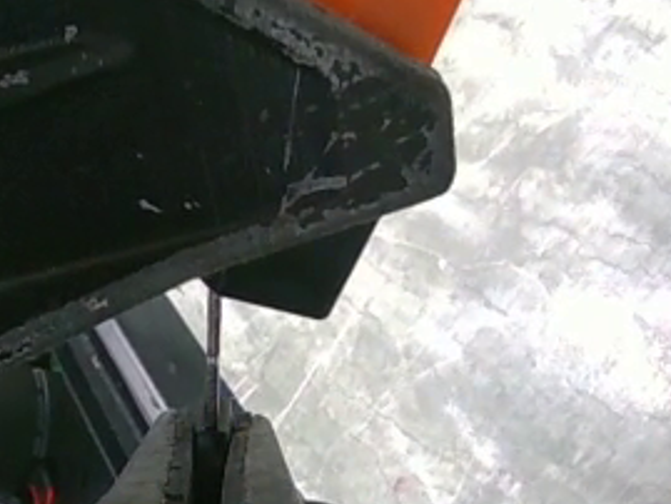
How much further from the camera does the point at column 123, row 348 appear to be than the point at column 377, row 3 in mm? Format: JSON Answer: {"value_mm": 277}
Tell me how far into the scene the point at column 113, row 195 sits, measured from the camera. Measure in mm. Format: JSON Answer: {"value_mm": 90}
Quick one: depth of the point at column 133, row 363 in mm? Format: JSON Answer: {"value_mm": 368}
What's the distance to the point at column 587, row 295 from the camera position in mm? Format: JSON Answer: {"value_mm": 230}
